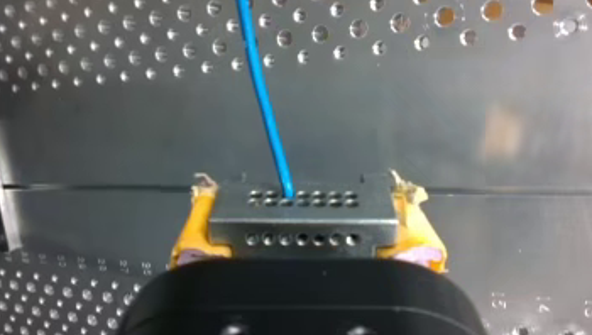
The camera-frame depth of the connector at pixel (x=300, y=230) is 4 inches.
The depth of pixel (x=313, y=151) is 11 inches.
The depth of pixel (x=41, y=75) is 13 inches.
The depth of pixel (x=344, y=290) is 3 inches.
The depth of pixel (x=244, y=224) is 4 inches.
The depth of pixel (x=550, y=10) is 8 inches.
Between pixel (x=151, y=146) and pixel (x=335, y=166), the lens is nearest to pixel (x=335, y=166).
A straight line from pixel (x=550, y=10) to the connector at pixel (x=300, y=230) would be 6 inches long.
